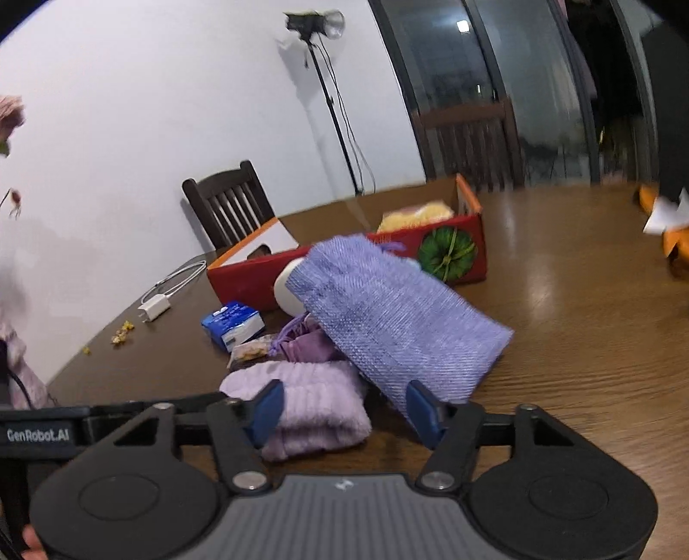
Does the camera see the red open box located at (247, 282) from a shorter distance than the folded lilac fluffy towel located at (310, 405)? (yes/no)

no

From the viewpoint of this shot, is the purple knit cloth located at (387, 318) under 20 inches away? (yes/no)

yes

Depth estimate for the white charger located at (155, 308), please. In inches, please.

Estimated at 20.0 inches.

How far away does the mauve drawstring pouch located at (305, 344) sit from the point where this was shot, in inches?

It's 8.6 inches away.

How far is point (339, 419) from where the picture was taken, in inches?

Maybe 6.7 inches.

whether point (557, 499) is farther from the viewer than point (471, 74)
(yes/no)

no

